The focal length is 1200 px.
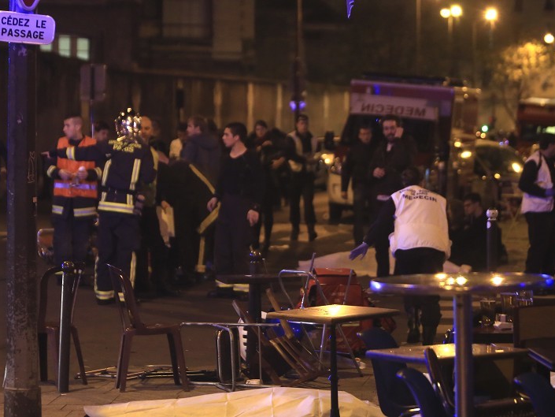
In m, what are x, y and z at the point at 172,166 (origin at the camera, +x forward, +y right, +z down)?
(14.16, -1.23, -0.49)

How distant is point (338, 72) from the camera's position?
180 feet

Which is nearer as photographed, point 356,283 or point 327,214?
point 356,283

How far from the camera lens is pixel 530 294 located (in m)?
8.47

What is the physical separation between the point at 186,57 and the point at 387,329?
36.8 m

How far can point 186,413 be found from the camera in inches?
289

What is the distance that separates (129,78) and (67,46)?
4.69 meters

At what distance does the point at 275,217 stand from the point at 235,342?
1617 cm

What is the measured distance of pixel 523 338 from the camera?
6293mm

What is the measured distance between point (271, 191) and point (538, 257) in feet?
19.8

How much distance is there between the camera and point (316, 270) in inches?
397

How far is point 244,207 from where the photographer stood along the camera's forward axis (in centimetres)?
1307

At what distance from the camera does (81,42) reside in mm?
39092

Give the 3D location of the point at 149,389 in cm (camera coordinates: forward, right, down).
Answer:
(854, -91, 128)

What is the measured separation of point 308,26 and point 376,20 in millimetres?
3642

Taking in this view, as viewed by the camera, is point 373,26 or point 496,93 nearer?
point 373,26

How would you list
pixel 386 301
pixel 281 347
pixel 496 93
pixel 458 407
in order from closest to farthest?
pixel 458 407
pixel 281 347
pixel 386 301
pixel 496 93

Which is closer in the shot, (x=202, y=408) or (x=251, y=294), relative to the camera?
(x=202, y=408)

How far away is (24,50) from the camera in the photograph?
7357 mm

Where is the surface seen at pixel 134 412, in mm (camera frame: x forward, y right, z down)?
(7338, -875, 1246)

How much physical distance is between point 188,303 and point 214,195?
3.99ft

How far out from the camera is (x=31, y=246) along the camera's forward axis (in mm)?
7431

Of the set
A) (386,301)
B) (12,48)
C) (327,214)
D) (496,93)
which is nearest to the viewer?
(12,48)
